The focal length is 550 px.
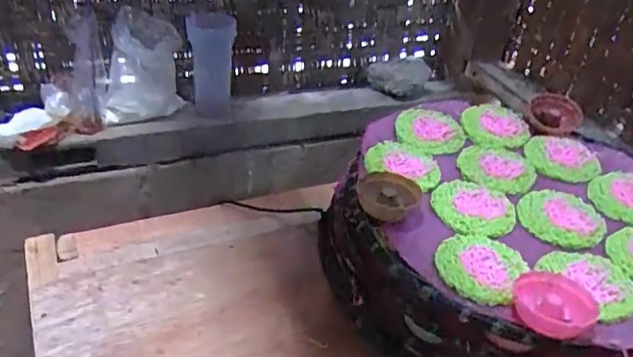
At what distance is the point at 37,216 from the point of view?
90.4cm

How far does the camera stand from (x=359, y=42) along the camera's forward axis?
1154 mm

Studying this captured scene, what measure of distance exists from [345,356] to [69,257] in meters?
0.302

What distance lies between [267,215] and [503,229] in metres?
0.270

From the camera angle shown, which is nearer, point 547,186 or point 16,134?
point 547,186

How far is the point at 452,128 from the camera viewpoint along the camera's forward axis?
653 mm

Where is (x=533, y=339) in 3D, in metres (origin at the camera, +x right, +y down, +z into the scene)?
(0.168, 0.125, 0.428)

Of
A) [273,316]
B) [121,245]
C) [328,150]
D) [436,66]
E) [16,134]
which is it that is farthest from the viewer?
[436,66]

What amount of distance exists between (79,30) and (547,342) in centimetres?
76.4

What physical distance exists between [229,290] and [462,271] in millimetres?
233

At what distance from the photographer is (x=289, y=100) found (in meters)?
1.057

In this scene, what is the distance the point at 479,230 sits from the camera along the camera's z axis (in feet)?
1.710

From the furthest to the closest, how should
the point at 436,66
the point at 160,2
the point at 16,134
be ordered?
the point at 436,66 > the point at 160,2 > the point at 16,134

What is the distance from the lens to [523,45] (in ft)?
3.588

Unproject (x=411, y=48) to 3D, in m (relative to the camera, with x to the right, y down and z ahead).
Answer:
(0.203, -0.279, 1.190)

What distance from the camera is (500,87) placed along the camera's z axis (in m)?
1.084

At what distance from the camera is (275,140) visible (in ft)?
3.418

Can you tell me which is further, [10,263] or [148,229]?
[10,263]

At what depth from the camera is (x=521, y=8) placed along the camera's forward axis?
3.512ft

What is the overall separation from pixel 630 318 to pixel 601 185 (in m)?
0.188

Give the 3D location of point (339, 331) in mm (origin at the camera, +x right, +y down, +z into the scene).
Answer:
(22, 147, 532)

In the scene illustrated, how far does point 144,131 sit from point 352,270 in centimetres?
53.0
